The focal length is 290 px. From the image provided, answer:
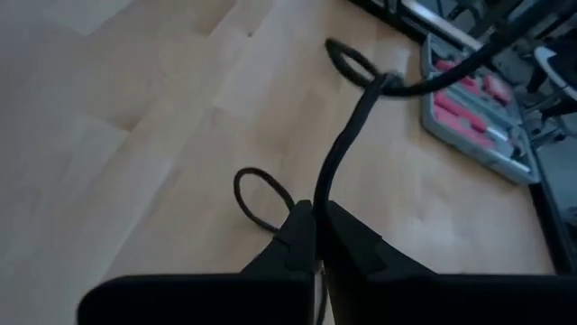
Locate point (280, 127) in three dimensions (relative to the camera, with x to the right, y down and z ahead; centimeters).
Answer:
(-1.1, -3.8, 30.8)

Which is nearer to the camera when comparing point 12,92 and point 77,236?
point 77,236

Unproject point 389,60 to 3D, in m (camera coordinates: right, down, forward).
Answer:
(0.161, -0.168, 0.476)

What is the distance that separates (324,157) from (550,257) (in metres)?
0.342

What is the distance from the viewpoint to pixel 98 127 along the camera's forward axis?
0.758 ft

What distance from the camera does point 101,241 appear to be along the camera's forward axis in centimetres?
19.3

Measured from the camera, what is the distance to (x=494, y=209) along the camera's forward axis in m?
0.388

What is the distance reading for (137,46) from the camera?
0.938 feet

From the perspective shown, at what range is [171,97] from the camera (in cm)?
27.3

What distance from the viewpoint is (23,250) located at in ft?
0.576

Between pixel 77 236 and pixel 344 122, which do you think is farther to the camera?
pixel 344 122

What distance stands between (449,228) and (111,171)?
1.129 feet

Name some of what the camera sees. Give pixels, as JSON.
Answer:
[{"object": "cord", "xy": [331, 164]}]

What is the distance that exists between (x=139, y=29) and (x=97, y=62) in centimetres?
6.3

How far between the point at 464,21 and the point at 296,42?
2.935 meters

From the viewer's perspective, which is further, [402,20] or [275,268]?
[402,20]

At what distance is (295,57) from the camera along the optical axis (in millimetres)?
379

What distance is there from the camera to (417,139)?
0.397 meters
